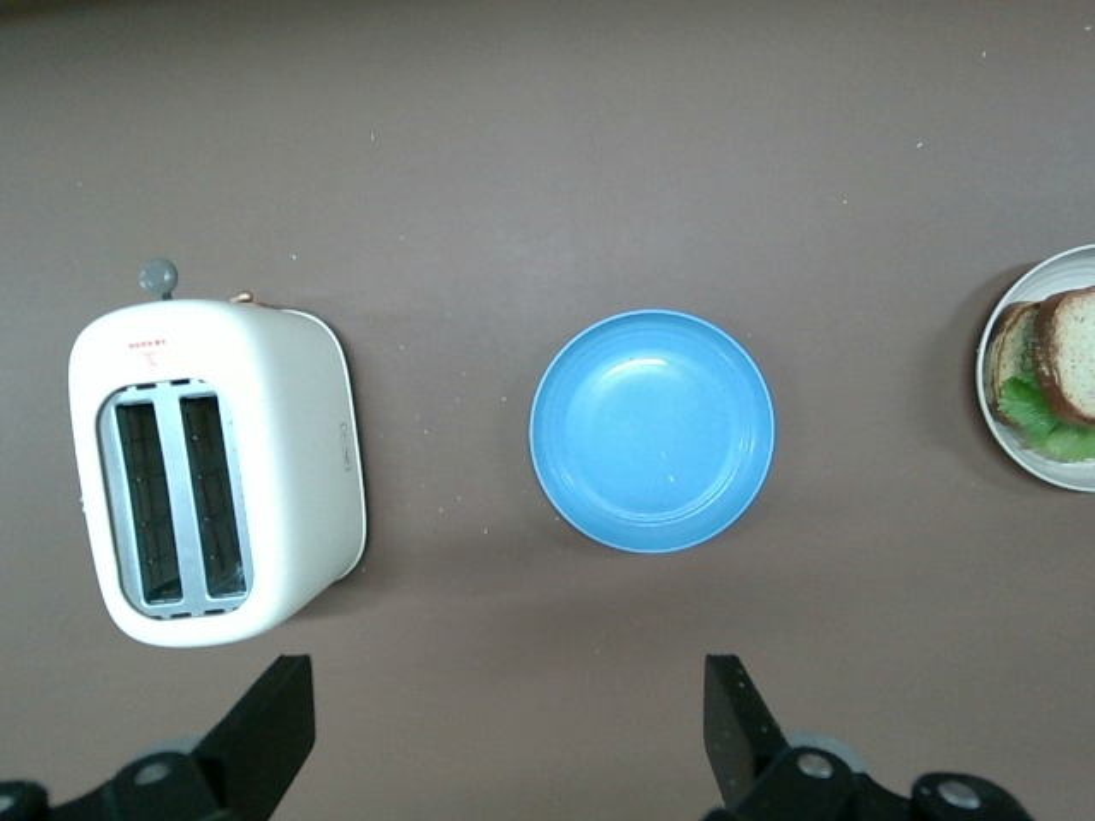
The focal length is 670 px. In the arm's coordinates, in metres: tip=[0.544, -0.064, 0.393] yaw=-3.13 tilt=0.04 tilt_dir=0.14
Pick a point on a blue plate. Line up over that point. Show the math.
Blue plate: pixel (652, 428)
Spot straight below the gripper: (562, 447)
Error right in the picture: about 0.076 m
Error up in the picture: about 0.014 m
Picture right, in the arm's axes = (cos(yaw), sin(yaw)) = (cos(-3.13), sin(-3.13)) = (-1.000, -0.012)
Picture up, in the arm's axes = (-sin(yaw), cos(yaw)) = (0.012, -1.000)
Move = error right * picture right + error up * picture up = 0.076 * (-1.000, -0.012) + 0.014 * (0.012, -1.000) = (-0.076, -0.015) m
New position = tip + move = (0.544, -0.064) + (-0.076, -0.015) = (0.468, -0.079) m
Length of the move = sqrt((-0.076)^2 + (-0.015)^2) = 0.077 m
Lined up before moving (within 0.02 m)? 0.077 >= 0.02, so no
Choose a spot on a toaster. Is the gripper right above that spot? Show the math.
Toaster: pixel (214, 423)
Spot straight below the gripper: (562, 447)
Error right in the picture: about -0.221 m
Error up in the picture: about 0.037 m
Picture right, in the arm's axes = (cos(yaw), sin(yaw)) = (cos(-3.13), sin(-3.13)) = (-1.000, -0.012)
Picture up, in the arm's axes = (-sin(yaw), cos(yaw)) = (0.012, -1.000)
Move = error right * picture right + error up * picture up = -0.221 * (-1.000, -0.012) + 0.037 * (0.012, -1.000) = (0.221, -0.034) m
New position = tip + move = (0.544, -0.064) + (0.221, -0.034) = (0.765, -0.098) m
Length of the move = sqrt(0.221^2 + (-0.034)^2) = 0.224 m
Lined up (within 0.02 m)? 0.224 >= 0.02, so no
